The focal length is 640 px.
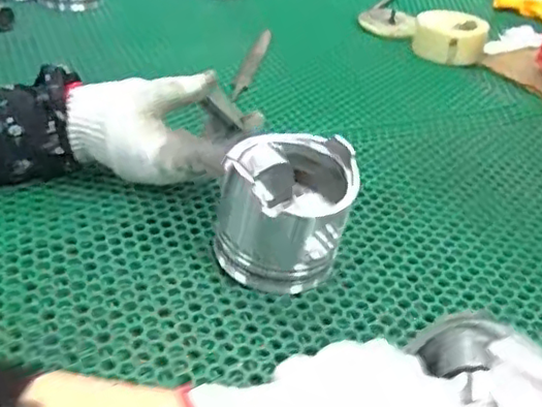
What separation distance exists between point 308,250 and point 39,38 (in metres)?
0.597

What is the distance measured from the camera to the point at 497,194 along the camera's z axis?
1.923ft

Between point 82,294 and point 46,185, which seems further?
point 46,185

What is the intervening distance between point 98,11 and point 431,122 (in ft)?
1.644

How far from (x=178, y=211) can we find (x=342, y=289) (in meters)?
0.147

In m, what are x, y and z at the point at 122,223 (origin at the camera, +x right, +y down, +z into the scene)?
(-0.115, 0.016, 0.499)

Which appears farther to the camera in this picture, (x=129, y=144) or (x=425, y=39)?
(x=425, y=39)

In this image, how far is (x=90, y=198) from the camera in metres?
0.517

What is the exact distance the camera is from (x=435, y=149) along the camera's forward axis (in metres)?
0.649

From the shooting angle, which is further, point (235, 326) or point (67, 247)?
point (67, 247)

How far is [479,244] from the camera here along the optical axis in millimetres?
520

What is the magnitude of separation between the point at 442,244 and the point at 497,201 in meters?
0.094

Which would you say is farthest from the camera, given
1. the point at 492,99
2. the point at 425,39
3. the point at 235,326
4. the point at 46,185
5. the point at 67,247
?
the point at 425,39

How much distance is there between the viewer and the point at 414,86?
777 millimetres

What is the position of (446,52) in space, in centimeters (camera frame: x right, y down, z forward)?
(22.9, -19.8, 83.1)

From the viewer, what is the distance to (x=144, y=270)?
46.3 cm

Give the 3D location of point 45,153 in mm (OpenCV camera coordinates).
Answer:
(-174, -39, 500)

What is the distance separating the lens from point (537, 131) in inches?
26.99

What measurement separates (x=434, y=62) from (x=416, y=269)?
43.4 centimetres

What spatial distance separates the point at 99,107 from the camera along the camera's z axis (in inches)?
19.12

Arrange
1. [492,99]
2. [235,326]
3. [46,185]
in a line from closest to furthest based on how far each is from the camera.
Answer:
[235,326]
[46,185]
[492,99]

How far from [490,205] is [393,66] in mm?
313

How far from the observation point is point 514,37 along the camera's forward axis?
2.979 feet
